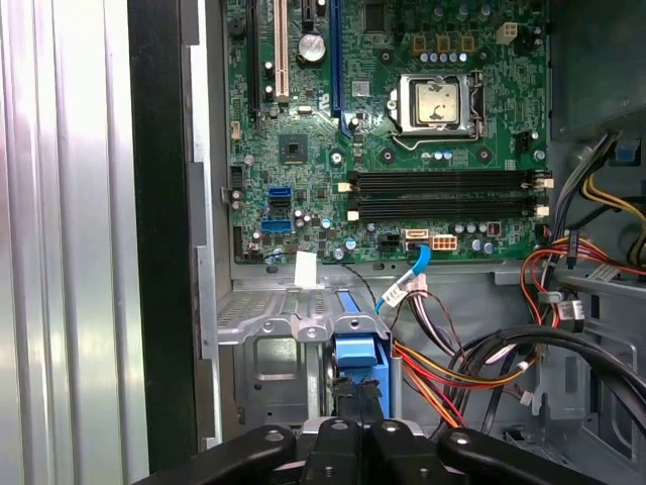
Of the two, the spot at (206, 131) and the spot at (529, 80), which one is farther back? the spot at (529, 80)
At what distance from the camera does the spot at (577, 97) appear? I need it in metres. 0.284 meters
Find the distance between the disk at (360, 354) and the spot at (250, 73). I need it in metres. 0.227 meters
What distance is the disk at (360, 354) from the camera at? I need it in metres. 0.162 meters
